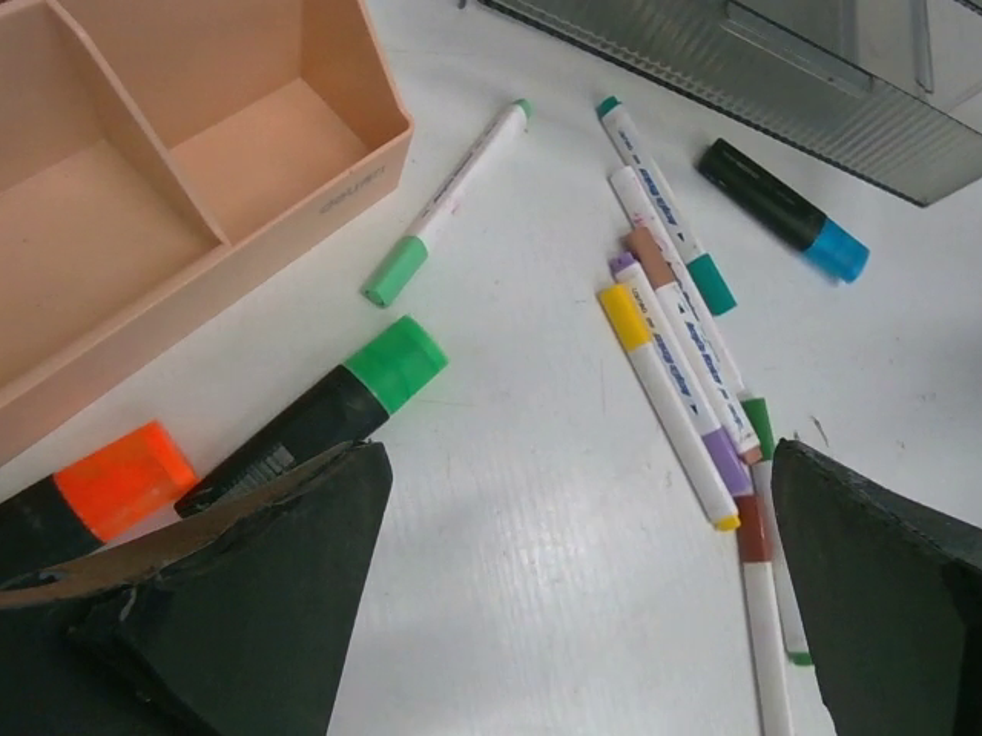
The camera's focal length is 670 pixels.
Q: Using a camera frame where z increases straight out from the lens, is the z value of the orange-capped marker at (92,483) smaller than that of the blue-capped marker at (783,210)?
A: Yes
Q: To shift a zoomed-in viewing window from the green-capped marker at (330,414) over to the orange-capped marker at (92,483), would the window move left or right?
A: Left
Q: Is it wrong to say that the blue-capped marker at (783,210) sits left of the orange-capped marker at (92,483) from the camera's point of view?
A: Yes
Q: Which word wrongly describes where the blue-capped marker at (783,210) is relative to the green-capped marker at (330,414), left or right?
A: Left
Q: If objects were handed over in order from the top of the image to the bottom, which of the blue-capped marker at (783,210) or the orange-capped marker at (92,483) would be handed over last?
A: The orange-capped marker
